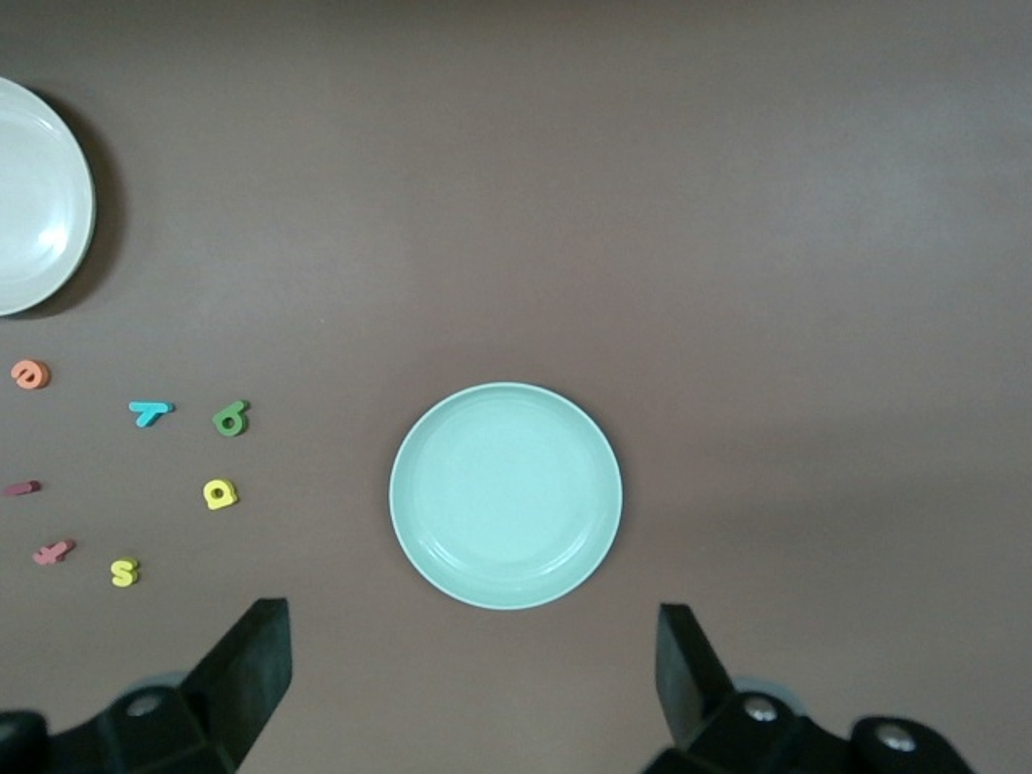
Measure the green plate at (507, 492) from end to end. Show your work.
Real size: about 19.8 cm
Opposite edges: (391, 495), (621, 495)
Size in the image = 621 - 391 = 230 px
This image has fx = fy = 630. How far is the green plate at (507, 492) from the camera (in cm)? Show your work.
Distance from the camera = focal length * real size / size in the image = 630 * 19.8 / 230 = 54.2 cm
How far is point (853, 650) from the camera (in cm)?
56.6
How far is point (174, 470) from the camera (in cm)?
56.2
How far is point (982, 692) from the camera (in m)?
0.567
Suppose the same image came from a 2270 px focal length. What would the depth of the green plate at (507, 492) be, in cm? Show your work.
Distance from the camera = focal length * real size / size in the image = 2270 * 19.8 / 230 = 195.4 cm
